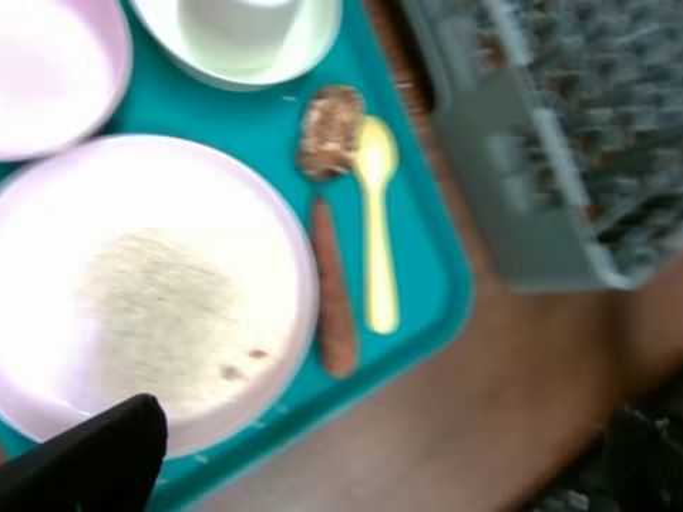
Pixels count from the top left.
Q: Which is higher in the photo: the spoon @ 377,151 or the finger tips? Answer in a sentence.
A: The spoon @ 377,151 is higher in the photo.
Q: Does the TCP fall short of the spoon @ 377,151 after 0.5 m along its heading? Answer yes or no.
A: No
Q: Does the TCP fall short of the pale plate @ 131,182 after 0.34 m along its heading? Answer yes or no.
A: No
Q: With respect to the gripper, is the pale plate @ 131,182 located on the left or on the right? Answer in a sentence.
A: With respect to the fingers, the pale plate @ 131,182 is located on the left.
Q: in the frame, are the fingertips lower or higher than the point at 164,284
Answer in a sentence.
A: In the frame, the fingertips appear lower than the point at 164,284.
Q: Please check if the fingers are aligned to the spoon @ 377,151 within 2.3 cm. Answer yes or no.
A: Yes
